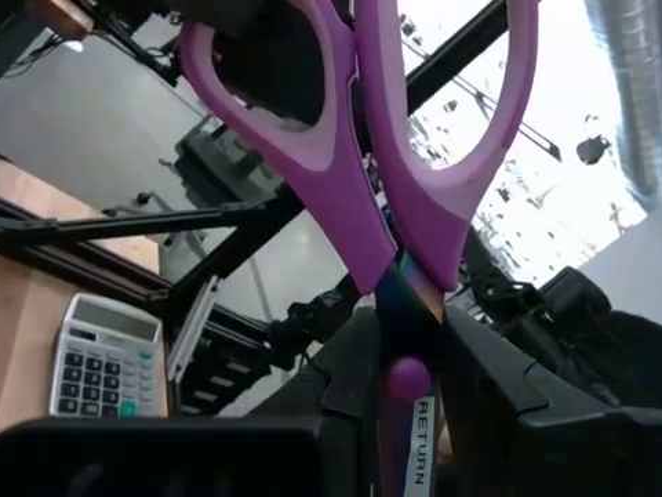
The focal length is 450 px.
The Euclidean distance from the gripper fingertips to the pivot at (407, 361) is 1.7 cm.
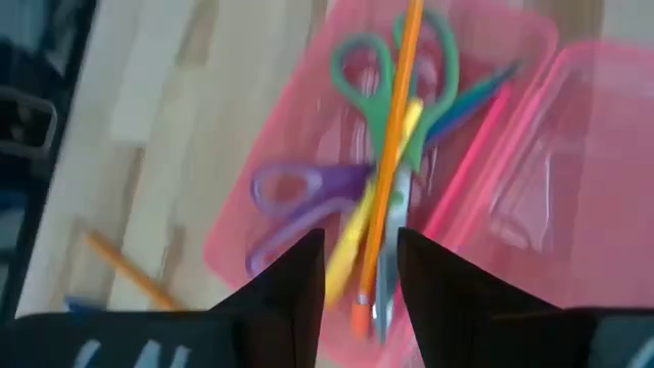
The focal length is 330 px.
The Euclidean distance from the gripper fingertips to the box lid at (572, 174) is 14.7 cm.
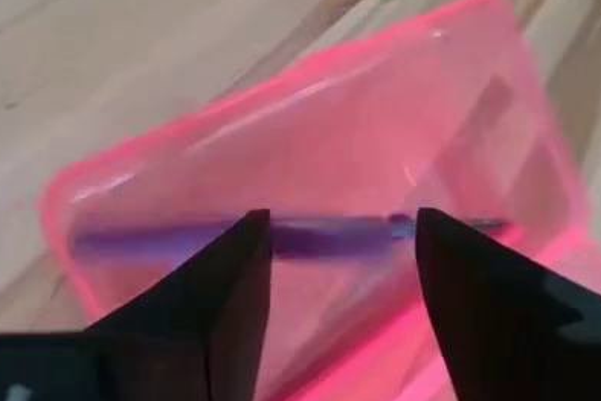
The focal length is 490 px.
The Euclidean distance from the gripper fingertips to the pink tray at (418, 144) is 15.6 cm.
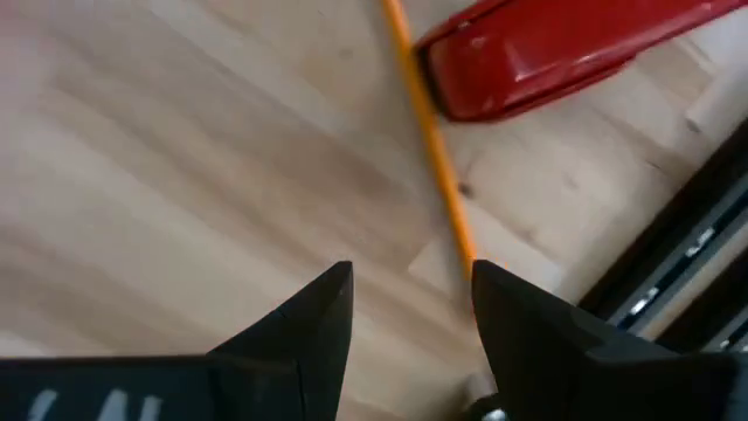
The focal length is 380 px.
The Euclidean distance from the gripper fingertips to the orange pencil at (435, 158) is 7.8 cm.
